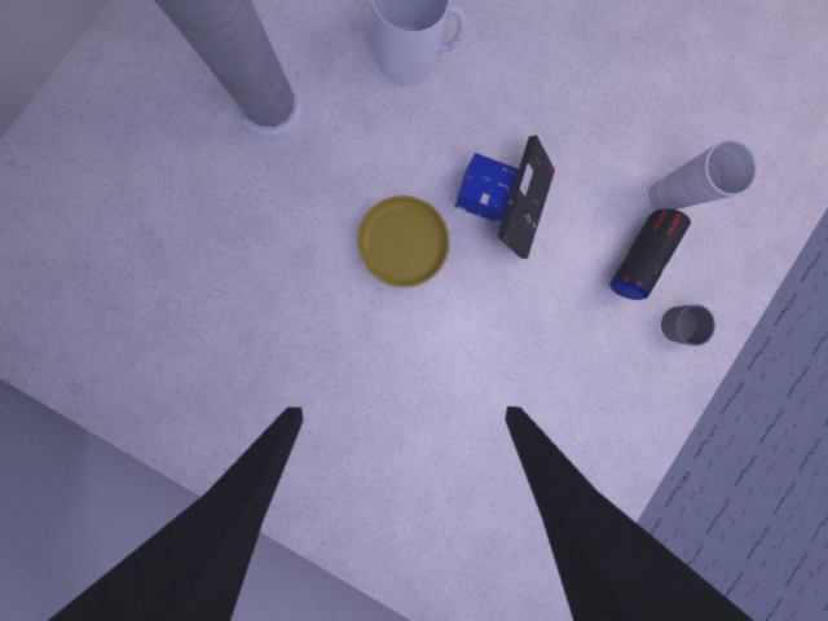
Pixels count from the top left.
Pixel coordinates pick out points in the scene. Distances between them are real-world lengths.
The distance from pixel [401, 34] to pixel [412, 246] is 25.3 centimetres.
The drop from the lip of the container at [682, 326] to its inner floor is 2.3 centimetres.
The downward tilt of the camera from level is 85°.
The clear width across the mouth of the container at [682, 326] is 5.8 centimetres.
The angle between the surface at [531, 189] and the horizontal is 43°.
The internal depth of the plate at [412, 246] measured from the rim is 1.2 centimetres.
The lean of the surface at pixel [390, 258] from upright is 90°.
